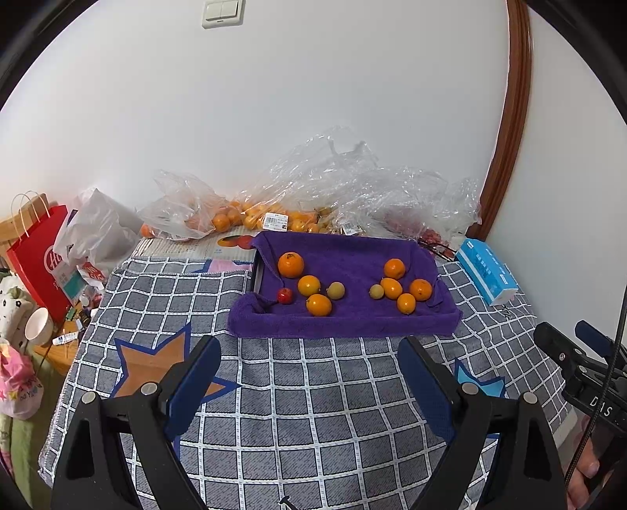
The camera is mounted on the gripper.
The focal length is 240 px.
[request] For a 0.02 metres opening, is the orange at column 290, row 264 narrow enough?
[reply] no
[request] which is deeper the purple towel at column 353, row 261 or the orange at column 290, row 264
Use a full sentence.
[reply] Comparing the purple towel at column 353, row 261 with the orange at column 290, row 264, the object at greater depth is the purple towel.
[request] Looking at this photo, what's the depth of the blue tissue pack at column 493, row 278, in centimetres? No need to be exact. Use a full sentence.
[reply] From the viewpoint of this photo, the blue tissue pack at column 493, row 278 is 38 centimetres away.
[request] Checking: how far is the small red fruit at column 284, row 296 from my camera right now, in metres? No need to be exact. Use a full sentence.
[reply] The small red fruit at column 284, row 296 has a depth from the camera of 0.35 metres.
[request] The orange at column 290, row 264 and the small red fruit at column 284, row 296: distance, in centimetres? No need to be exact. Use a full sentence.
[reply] The small red fruit at column 284, row 296 lies at a distance from the orange at column 290, row 264 of about 6 centimetres.
